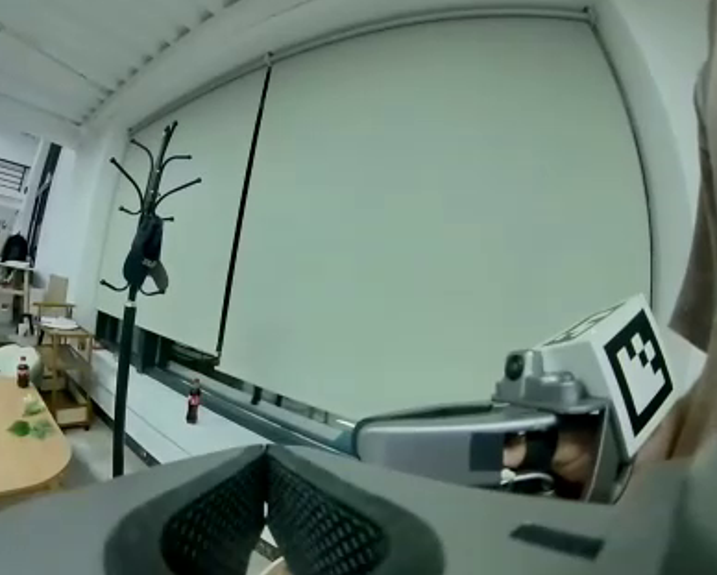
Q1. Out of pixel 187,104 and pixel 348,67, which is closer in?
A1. pixel 348,67

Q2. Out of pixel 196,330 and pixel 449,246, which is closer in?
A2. pixel 449,246

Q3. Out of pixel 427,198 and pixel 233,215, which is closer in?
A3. pixel 427,198

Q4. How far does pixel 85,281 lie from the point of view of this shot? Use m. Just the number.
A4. 1.74

